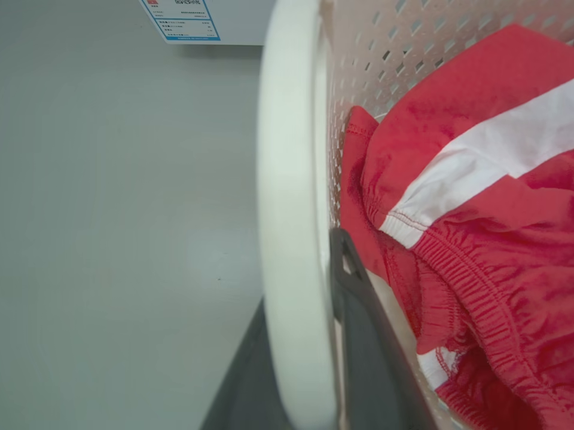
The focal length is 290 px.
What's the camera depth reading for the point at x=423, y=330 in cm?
13.4
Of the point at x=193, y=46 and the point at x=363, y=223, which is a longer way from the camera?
point at x=193, y=46
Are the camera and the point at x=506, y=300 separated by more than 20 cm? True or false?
false
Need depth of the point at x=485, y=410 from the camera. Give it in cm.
11.7
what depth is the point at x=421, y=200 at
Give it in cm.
13.0
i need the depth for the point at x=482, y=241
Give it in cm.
12.7
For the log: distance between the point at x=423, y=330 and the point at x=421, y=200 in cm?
6.4
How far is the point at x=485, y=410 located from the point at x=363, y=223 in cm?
10.4
